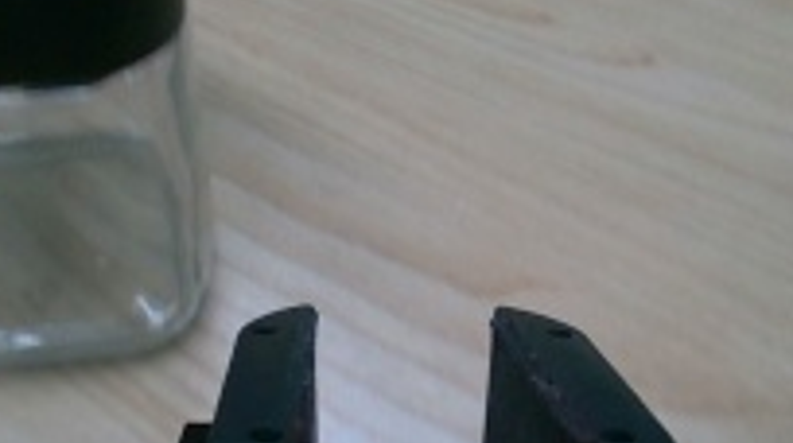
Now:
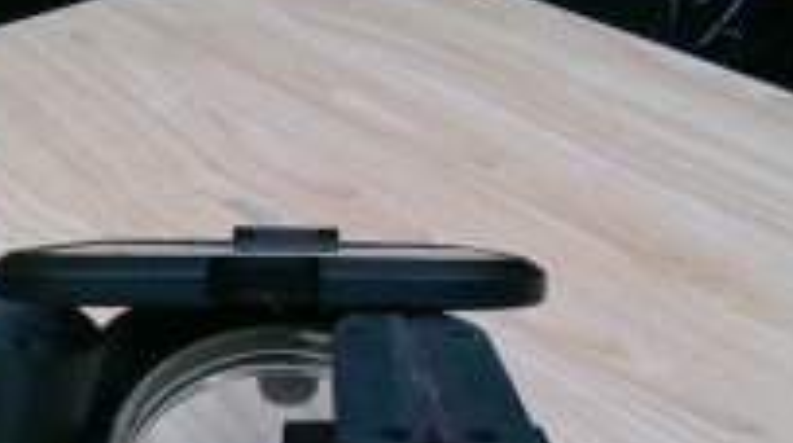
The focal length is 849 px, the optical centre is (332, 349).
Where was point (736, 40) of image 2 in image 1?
out of view
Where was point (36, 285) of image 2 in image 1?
moved
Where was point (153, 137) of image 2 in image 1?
out of view
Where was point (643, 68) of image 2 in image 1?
out of view
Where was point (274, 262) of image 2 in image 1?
moved
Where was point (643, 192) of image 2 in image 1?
out of view
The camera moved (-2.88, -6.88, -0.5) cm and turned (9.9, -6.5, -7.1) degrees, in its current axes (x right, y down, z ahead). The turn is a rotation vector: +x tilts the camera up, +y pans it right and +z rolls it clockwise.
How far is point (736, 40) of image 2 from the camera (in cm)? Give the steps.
Same point in image 1: out of view, so can't triangulate
Depth ≈ 166.7 cm
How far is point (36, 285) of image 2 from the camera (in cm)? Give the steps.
Same point in image 1: it moved, so can't triangulate
Depth ≈ 12.7 cm
